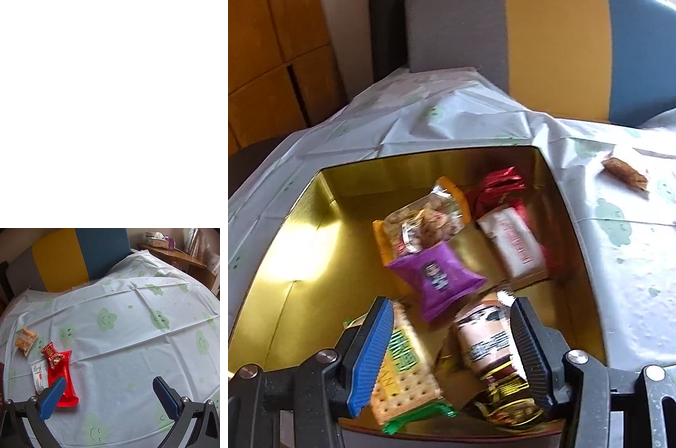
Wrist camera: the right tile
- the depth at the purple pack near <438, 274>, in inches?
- 8.2 in
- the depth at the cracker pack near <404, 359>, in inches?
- 6.8 in
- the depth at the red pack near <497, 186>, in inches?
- 10.9 in
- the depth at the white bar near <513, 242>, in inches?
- 9.1 in
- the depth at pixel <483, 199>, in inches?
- 10.9 in
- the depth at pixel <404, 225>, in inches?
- 10.0 in
